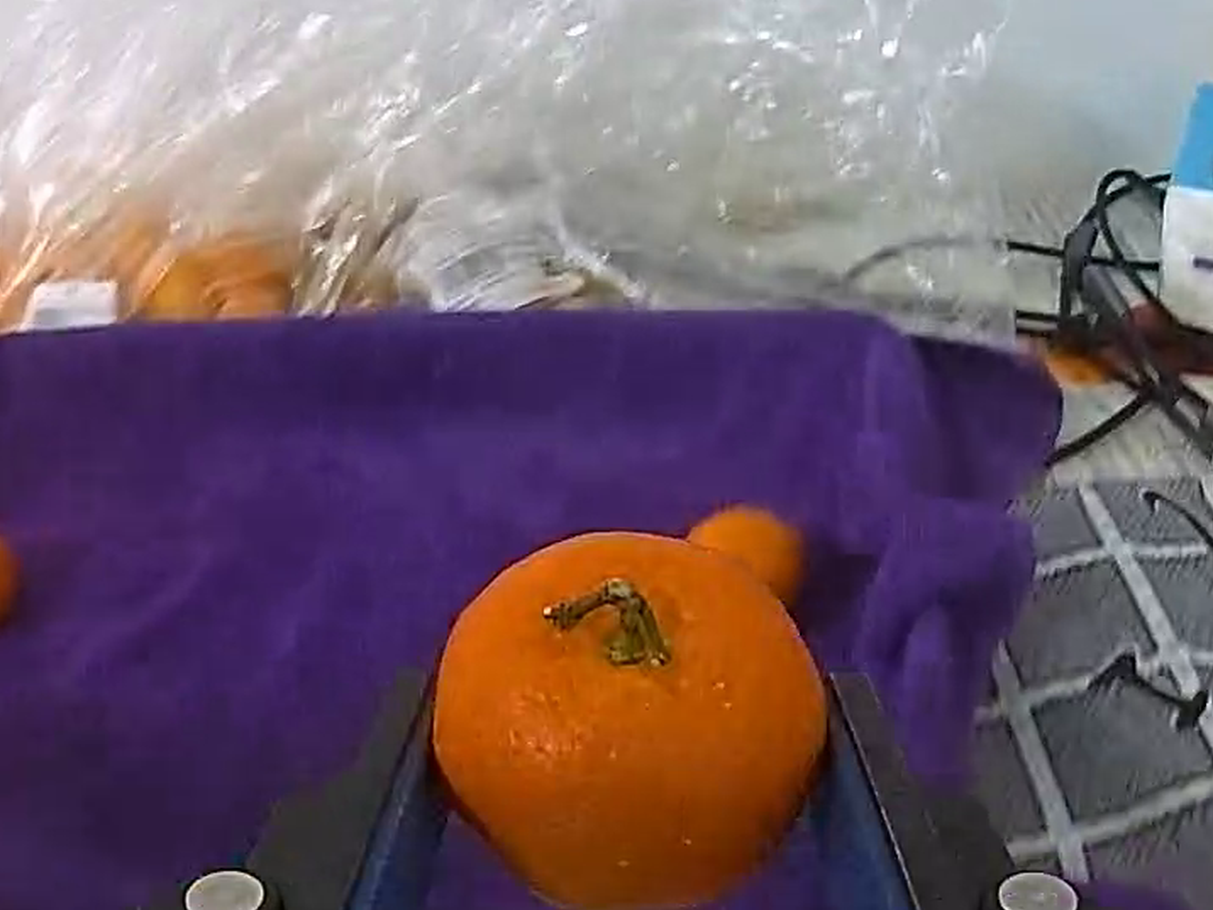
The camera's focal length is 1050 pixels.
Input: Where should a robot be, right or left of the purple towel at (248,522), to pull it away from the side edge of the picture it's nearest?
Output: right
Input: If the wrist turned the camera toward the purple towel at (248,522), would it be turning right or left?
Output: left
